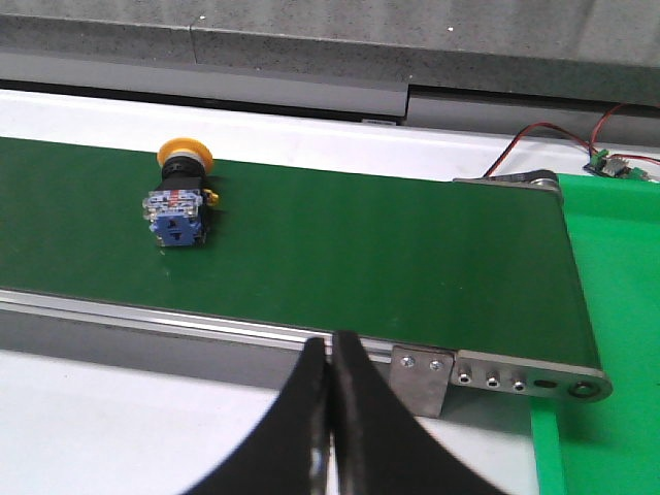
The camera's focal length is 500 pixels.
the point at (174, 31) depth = 50 centimeters
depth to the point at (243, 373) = 33 centimeters
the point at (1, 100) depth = 59 centimeters
